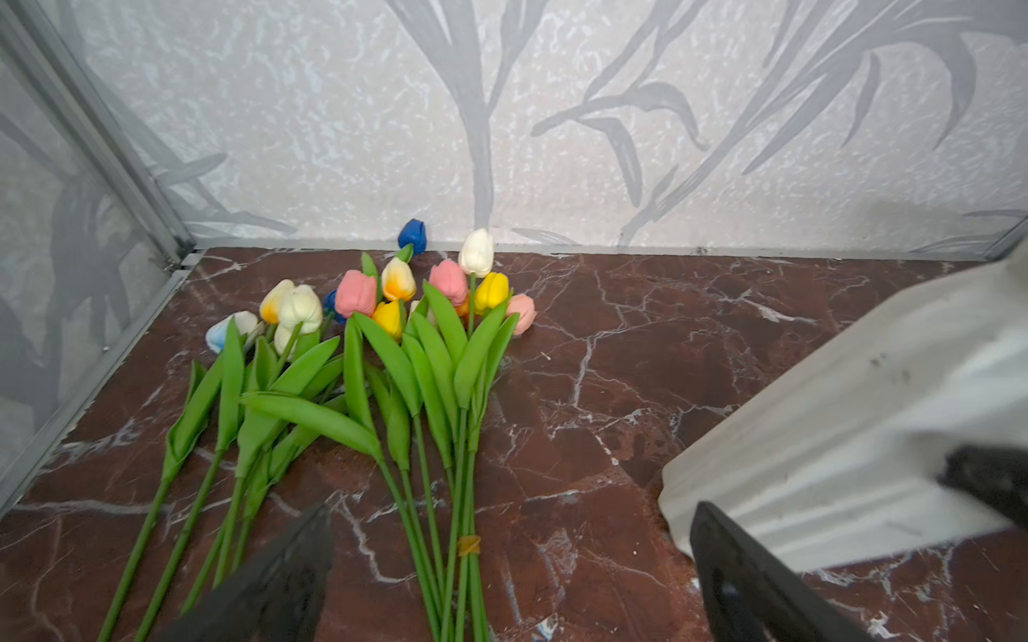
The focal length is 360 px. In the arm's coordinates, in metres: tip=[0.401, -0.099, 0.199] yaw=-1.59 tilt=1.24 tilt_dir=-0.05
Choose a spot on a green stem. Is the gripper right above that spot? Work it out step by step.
Green stem: pixel (166, 480)
Spot straight below the gripper: (487, 627)
Error right in the picture ≈ -0.237 m
Error up in the picture ≈ 0.079 m
Picture right, in the arm's axes = (cos(yaw), sin(yaw)) = (cos(-1.59), sin(-1.59)) = (-0.019, -1.000)
Picture up, in the arm's axes = (-sin(yaw), cos(yaw)) = (1.000, -0.019)
Move = error right * picture right + error up * picture up = -0.237 * (-0.019, -1.000) + 0.079 * (1.000, -0.019) = (0.084, 0.235) m
Goal = tip + move = (0.401, -0.099) + (0.084, 0.235) = (0.485, 0.136) m
Length of the move = sqrt(0.084^2 + 0.235^2) = 0.250 m
Lined up (within 0.02 m)? 0.250 >= 0.02, so no
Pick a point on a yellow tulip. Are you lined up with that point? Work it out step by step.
Yellow tulip: pixel (494, 290)
Spot straight below the gripper: (487, 627)
Error right in the picture ≈ -0.003 m
Error up in the picture ≈ 0.229 m
Picture right, in the arm's axes = (cos(yaw), sin(yaw)) = (cos(-1.59), sin(-1.59)) = (-0.019, -1.000)
Picture up, in the arm's axes = (-sin(yaw), cos(yaw)) = (1.000, -0.019)
Move = error right * picture right + error up * picture up = -0.003 * (-0.019, -1.000) + 0.229 * (1.000, -0.019) = (0.229, -0.001) m
Goal = tip + move = (0.401, -0.099) + (0.229, -0.001) = (0.630, -0.100) m
Length of the move = sqrt(0.229^2 + (-0.001)^2) = 0.229 m
Lined up (within 0.02 m)? 0.229 >= 0.02, so no
